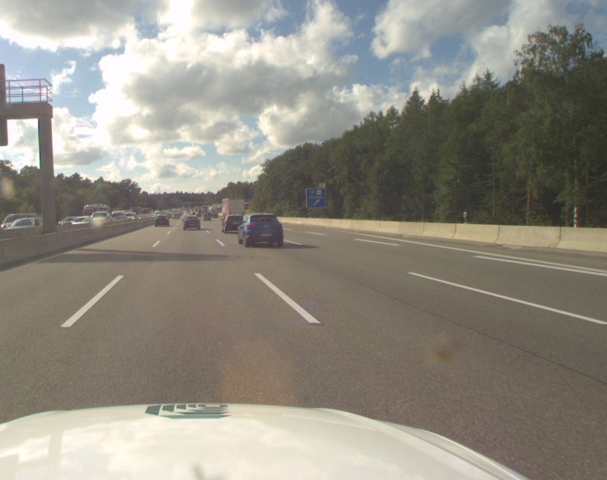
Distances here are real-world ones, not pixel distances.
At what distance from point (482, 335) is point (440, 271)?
7.18 metres

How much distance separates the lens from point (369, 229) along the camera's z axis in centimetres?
3957

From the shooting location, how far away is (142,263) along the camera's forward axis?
15427 millimetres

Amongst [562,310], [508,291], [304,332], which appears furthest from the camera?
[508,291]

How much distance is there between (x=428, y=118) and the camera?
85.2 meters

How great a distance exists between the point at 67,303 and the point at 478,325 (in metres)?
6.36

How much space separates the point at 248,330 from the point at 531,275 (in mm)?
8531

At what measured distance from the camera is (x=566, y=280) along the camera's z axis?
481 inches

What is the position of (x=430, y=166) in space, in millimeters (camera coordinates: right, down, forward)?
(18375, -11469, 85347)

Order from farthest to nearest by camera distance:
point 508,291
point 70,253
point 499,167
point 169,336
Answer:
point 499,167 > point 70,253 > point 508,291 > point 169,336

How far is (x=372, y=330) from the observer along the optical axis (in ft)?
22.7

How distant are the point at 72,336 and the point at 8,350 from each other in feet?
2.98

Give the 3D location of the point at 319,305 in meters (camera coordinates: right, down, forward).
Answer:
(0.16, 1.05, 8.63)

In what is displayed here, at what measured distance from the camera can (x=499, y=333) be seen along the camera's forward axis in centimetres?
699

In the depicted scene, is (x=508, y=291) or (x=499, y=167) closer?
(x=508, y=291)

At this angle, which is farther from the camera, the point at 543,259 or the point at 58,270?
the point at 543,259

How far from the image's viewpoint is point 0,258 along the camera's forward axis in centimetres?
1448

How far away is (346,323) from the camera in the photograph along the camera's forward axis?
24.1 ft

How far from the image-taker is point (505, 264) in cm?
1556

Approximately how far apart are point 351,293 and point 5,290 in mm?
7037

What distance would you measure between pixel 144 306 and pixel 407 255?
11892mm

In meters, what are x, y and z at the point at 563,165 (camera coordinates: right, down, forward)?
(23.27, -7.12, 54.80)

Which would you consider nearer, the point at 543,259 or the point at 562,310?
the point at 562,310
